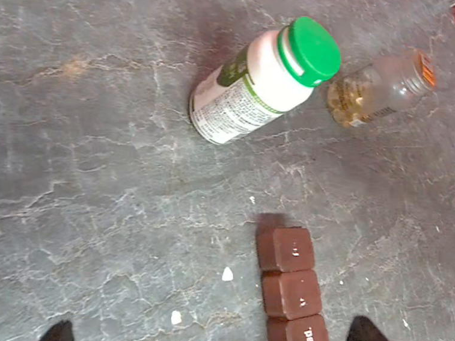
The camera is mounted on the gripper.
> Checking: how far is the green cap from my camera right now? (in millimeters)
242 mm.
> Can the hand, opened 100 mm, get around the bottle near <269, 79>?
Yes.
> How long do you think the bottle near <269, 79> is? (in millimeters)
113 mm.
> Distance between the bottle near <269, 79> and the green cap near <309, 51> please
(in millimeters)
29 mm.
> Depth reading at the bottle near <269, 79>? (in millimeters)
253 mm.
